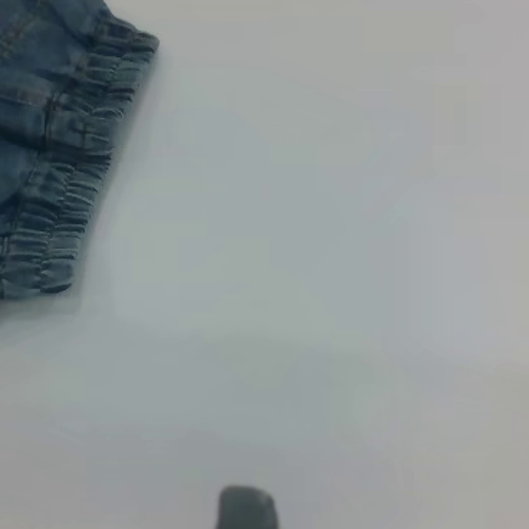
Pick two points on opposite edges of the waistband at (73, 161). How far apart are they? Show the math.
True size ≈ 3.8 cm
Opposite edges: (43, 151), (104, 173)
Size in the image = √((104 - 43)² + (173 - 151)²) = 65 px
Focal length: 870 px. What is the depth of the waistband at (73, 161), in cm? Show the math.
Distance from the camera = focal length × true size / size in the image = 870 × 3.8 / 65 = 50.9 cm
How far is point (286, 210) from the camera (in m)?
0.530
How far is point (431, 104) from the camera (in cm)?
57.9
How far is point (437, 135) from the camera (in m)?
0.565
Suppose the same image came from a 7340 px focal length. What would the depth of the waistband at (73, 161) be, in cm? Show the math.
Distance from the camera = focal length × true size / size in the image = 7340 × 3.8 / 65 = 429.1 cm
